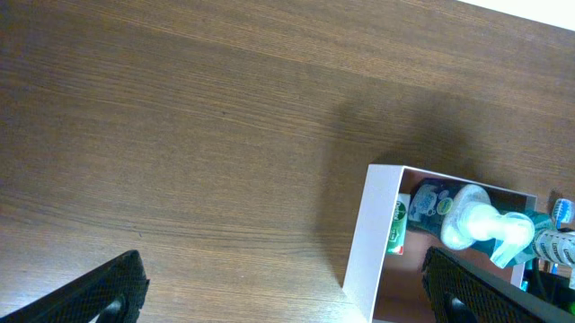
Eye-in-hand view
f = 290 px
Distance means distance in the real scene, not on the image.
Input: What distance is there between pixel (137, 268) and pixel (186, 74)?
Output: approx. 34.7cm
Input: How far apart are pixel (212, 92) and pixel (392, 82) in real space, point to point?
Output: approx. 26.2cm
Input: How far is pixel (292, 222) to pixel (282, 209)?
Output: approx. 2.4cm
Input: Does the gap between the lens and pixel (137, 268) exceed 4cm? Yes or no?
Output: yes
